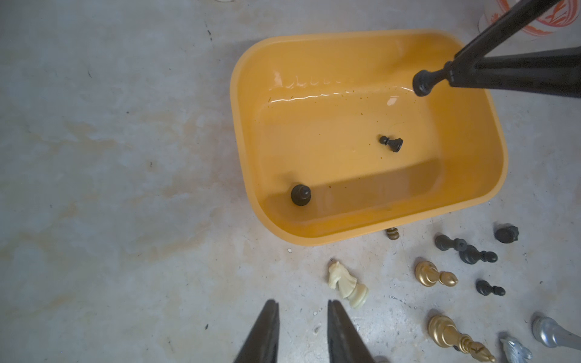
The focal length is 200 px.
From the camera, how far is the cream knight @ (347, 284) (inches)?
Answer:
Looks like 7.9 in.
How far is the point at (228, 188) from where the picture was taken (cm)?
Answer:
The depth is 20.7 cm.
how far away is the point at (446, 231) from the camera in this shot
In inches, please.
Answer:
Close to 9.4 in.
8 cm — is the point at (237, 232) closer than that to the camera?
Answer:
No
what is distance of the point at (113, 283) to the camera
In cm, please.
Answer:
Estimated at 17.9 cm.
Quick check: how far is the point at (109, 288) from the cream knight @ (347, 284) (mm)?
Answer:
216 mm or so.
